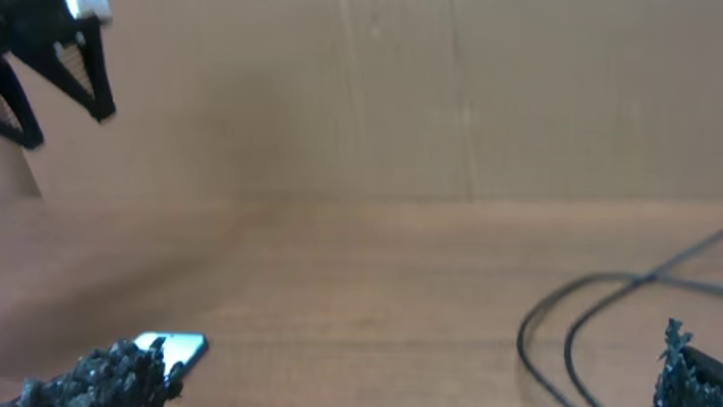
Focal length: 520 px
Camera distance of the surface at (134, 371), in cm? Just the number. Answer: 9.1
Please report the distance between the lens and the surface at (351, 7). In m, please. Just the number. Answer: 0.621
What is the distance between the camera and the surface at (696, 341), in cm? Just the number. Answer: 36.3
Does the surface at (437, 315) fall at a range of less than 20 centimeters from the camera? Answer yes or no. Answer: no
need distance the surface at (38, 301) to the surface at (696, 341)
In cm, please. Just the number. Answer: 66.9
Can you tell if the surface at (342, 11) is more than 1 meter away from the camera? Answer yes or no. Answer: no
